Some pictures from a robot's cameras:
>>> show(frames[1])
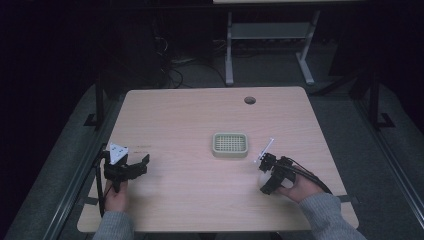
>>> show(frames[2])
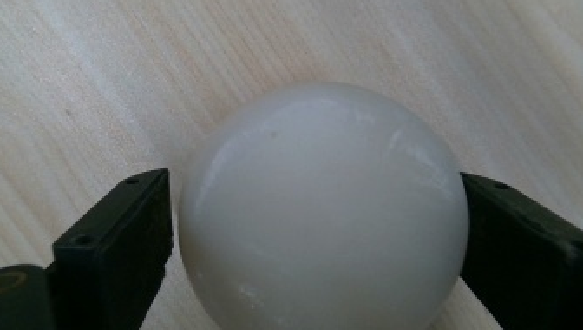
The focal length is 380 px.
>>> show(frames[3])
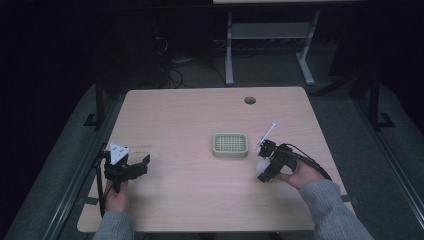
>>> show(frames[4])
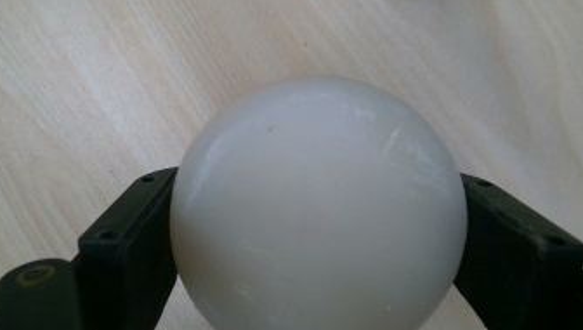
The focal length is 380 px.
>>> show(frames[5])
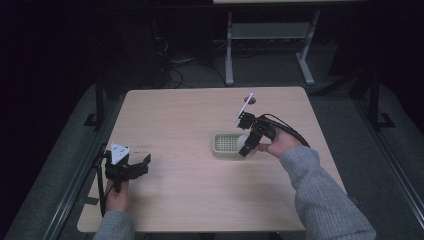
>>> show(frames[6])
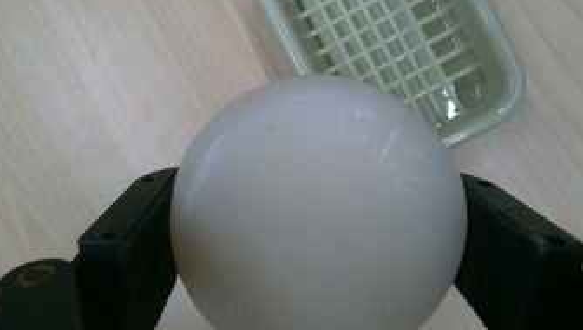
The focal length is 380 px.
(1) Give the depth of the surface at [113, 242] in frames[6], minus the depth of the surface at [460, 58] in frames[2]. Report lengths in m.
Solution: -0.048
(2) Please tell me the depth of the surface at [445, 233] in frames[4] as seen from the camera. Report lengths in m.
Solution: 0.080
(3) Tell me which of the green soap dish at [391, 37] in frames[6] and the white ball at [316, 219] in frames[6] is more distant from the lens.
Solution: green soap dish
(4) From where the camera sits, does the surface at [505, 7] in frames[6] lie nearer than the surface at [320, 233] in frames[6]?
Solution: Nope
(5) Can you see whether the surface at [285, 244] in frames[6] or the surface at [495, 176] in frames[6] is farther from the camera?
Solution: surface at [495, 176] in frames[6]
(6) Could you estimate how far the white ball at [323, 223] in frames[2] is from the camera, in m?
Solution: 0.074
